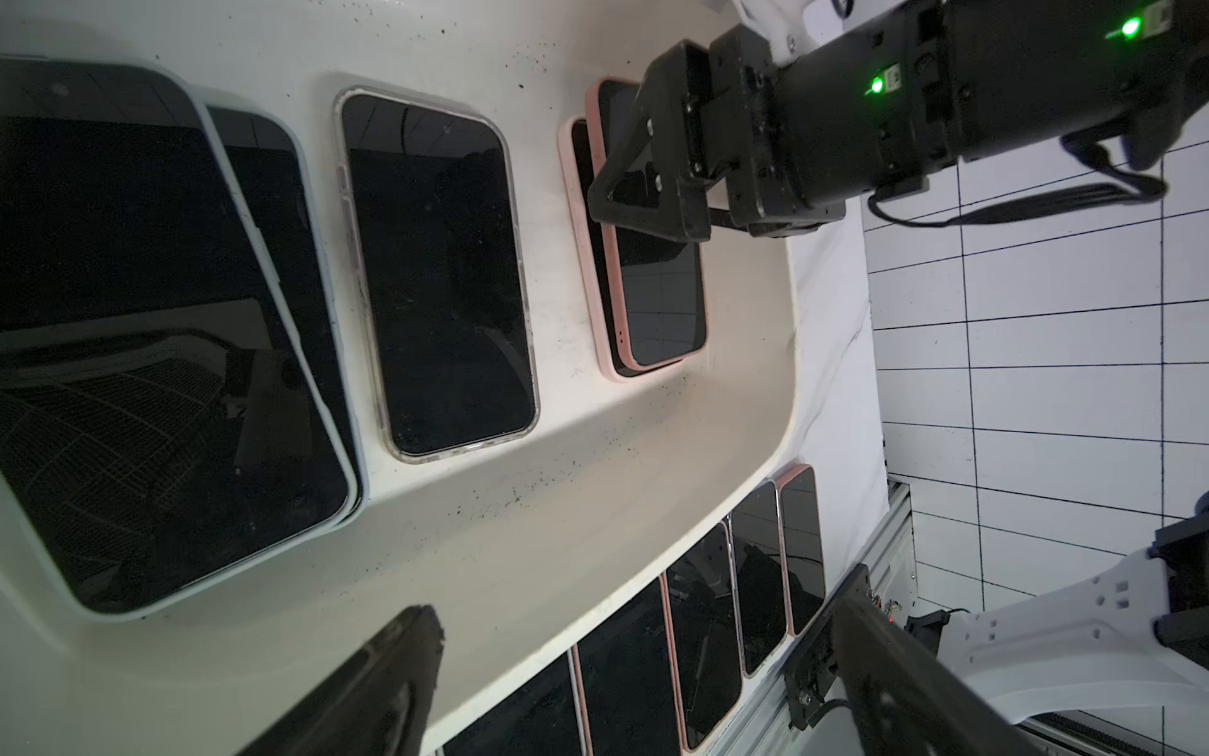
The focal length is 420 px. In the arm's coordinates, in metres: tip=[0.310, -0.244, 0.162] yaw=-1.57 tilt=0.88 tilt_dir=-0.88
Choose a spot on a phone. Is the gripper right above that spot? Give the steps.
Phone: pixel (573, 135)
Where the gripper would land: (416, 504)
Gap right in the picture ≈ 0.078 m
Gap up in the picture ≈ 0.190 m
Picture right, in the arm's axes = (cos(yaw), sin(yaw)) = (cos(-1.57), sin(-1.57)) = (0.001, -1.000)
Picture up, in the arm's axes = (-sin(yaw), cos(yaw)) = (1.000, 0.001)
Move = gap right * picture right + gap up * picture up = 0.078 * (0.001, -1.000) + 0.190 * (1.000, 0.001) = (0.190, -0.078) m
Target = tip + move = (0.310, -0.244) + (0.190, -0.078) = (0.500, -0.322) m
Distance to move = sqrt(0.190^2 + (-0.078)^2) = 0.205 m
Lined up (within 0.02 m)? 0.205 >= 0.02, so no
